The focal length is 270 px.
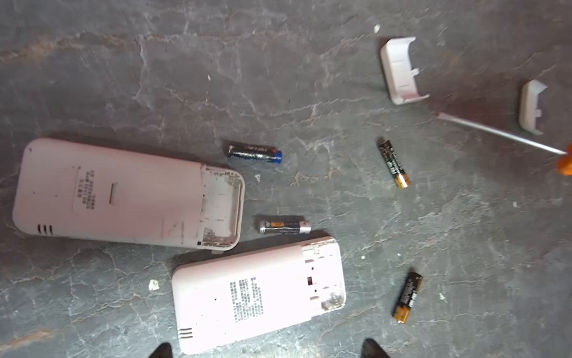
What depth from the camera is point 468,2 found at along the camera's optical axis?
328mm

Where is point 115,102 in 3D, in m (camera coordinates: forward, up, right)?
(0.183, 0.049, -0.118)

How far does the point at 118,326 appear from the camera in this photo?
0.163 meters

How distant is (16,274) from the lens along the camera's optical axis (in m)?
0.148

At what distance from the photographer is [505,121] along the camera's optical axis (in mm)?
325

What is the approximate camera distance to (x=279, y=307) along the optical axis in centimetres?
18.6

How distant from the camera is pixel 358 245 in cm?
23.7

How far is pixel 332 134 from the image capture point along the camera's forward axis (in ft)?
0.795

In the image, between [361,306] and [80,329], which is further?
[361,306]

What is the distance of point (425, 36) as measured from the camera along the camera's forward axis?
0.298m

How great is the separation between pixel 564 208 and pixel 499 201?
4.32 inches

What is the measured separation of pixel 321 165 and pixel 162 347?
0.178 m

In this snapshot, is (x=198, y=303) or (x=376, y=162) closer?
(x=198, y=303)

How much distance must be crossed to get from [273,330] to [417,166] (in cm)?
19.5

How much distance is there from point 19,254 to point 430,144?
0.339 m

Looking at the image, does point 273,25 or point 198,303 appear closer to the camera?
point 198,303

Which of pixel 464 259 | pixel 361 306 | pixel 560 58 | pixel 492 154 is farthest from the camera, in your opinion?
pixel 560 58

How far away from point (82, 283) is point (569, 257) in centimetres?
49.5

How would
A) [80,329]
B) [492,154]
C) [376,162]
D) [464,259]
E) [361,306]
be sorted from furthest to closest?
[492,154], [464,259], [376,162], [361,306], [80,329]

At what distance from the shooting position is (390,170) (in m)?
0.257

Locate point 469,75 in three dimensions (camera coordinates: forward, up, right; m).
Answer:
(0.314, 0.102, 0.195)

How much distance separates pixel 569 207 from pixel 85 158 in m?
0.500

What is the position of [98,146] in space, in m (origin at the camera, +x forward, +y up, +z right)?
(0.165, 0.019, -0.119)
